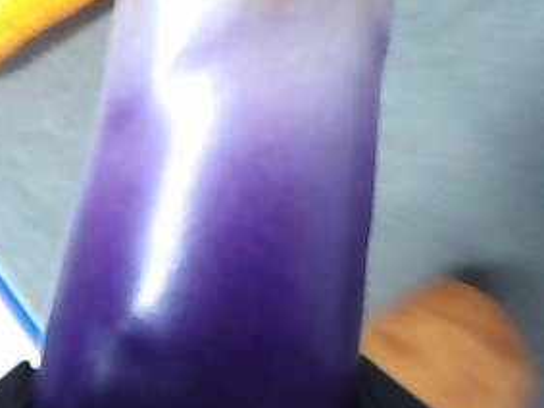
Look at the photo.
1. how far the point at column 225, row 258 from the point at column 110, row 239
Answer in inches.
~0.5 in
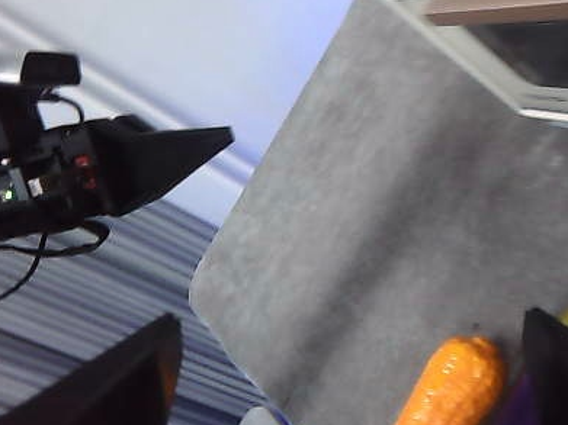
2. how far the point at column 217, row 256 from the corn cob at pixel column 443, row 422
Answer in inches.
~19.9 in
